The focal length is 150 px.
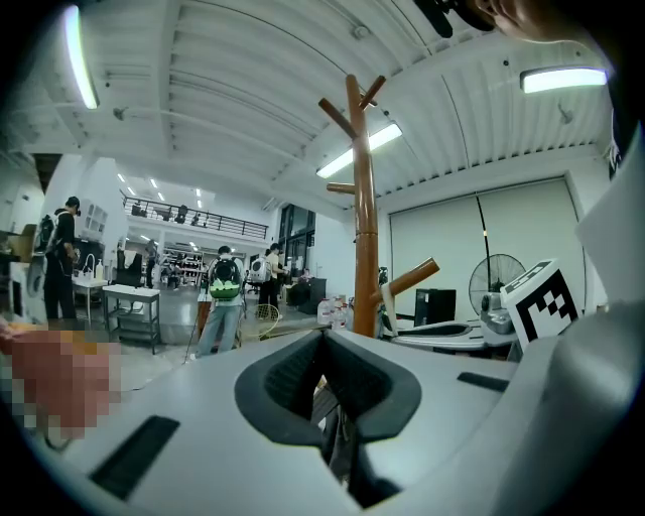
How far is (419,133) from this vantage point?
1626mm

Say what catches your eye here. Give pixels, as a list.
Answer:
- pale strap [389, 304]
- rack [363, 203]

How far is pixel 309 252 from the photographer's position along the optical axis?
4.959m

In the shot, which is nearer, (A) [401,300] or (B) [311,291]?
(A) [401,300]

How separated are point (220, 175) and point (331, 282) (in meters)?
3.611

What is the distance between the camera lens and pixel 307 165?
2.481 meters

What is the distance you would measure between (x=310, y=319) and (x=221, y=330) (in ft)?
6.453

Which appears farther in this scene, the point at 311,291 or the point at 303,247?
the point at 303,247

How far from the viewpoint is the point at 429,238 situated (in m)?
2.688

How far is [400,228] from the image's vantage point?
3182 millimetres

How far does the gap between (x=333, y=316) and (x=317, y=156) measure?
3003 mm

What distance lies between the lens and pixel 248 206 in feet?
14.262

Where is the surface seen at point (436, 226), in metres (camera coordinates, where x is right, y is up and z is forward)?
(2.259, 0.607, 2.603)

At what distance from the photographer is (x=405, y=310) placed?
2853 millimetres

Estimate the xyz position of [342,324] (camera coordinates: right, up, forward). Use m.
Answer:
(0.368, -1.329, 2.842)

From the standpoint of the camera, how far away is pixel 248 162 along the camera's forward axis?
2.436 metres

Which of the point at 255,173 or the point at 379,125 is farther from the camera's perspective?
the point at 255,173

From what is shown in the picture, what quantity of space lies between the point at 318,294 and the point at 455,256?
121.05 inches
